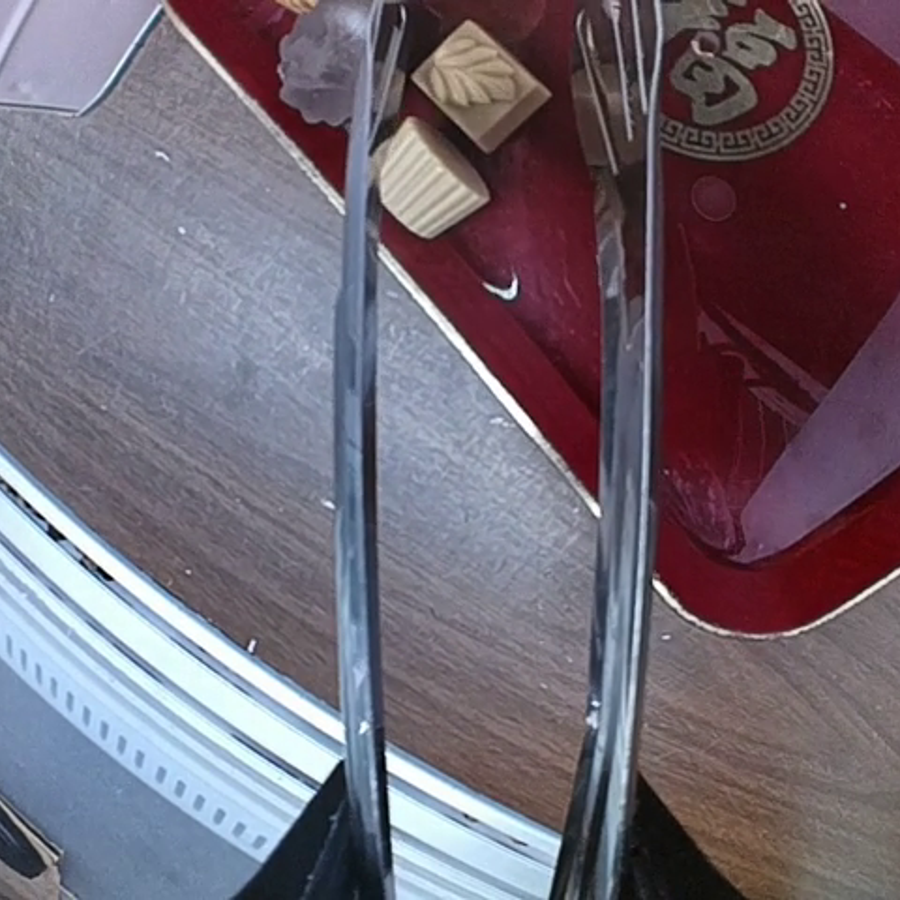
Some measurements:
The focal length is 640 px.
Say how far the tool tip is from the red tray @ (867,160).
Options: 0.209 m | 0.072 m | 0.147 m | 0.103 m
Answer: 0.147 m
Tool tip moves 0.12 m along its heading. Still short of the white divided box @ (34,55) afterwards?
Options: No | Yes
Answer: No
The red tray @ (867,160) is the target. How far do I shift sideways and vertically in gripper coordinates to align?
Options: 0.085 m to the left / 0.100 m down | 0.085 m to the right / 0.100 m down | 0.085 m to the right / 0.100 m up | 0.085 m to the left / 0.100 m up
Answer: 0.085 m to the right / 0.100 m up
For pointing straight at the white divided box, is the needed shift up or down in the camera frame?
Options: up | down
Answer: up
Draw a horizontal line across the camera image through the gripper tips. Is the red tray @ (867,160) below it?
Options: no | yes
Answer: no
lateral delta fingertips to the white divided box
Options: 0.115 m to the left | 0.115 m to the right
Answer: 0.115 m to the left
